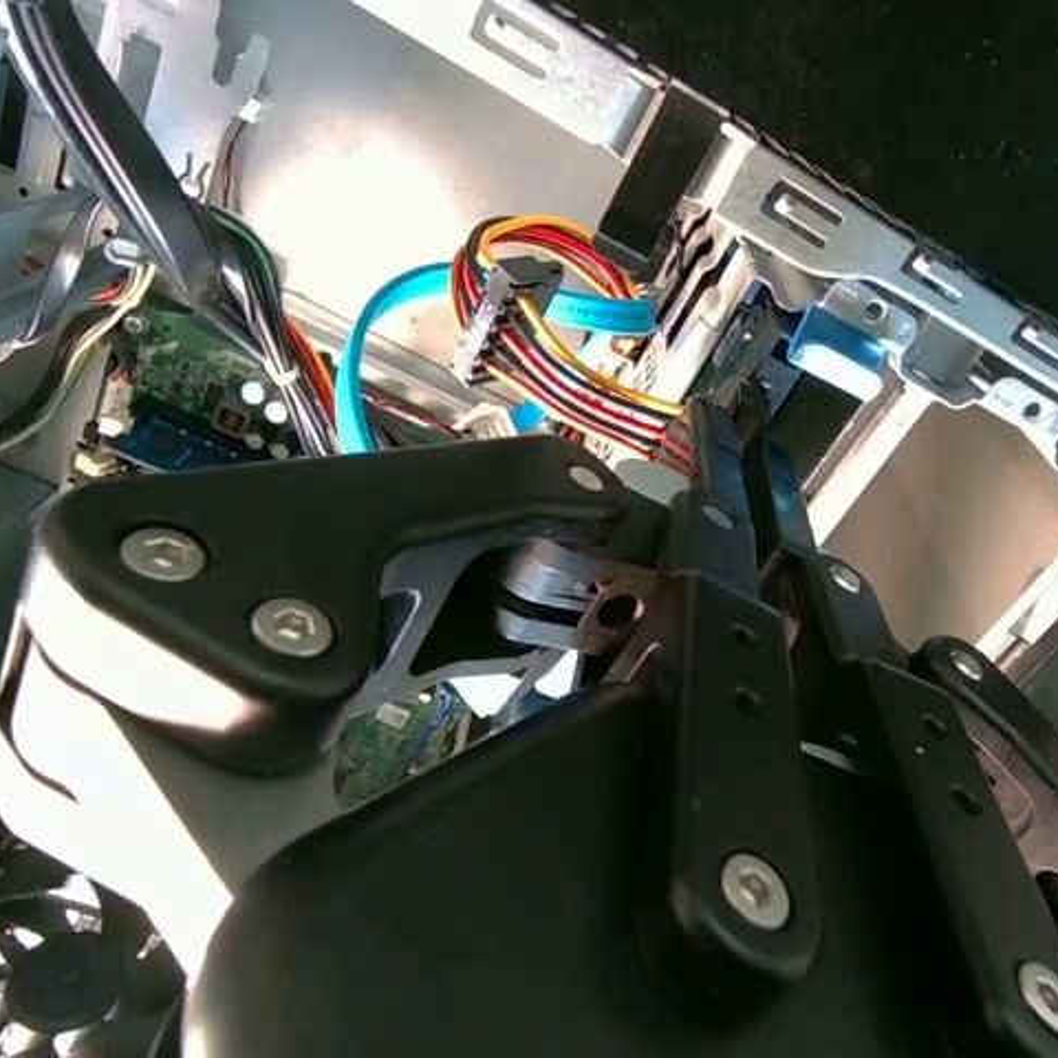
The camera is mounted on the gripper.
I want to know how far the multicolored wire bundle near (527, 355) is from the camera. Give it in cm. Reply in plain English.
Its depth is about 15.7 centimetres.
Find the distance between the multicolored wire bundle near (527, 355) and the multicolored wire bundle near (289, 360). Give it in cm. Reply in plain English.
It's about 11.5 centimetres.
